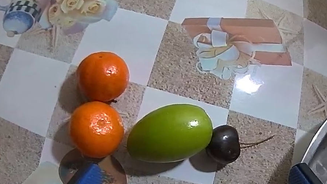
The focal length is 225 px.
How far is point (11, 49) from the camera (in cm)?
15.4
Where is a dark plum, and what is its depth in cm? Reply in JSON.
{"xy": [223, 144], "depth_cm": 15.0}
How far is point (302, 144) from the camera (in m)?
0.184
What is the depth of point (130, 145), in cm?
14.0
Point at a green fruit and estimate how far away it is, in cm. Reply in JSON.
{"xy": [169, 138], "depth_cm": 13.3}
